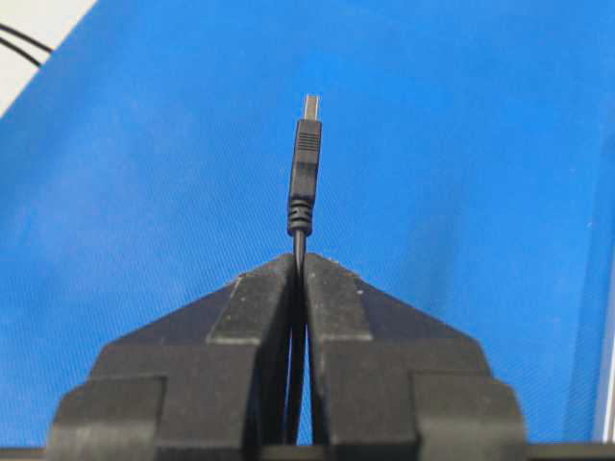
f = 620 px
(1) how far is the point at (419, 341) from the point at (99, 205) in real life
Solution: 19.9 cm
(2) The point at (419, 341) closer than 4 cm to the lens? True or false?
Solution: false
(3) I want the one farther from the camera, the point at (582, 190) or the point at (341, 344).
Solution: the point at (582, 190)
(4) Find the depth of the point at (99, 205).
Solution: 25.3 cm
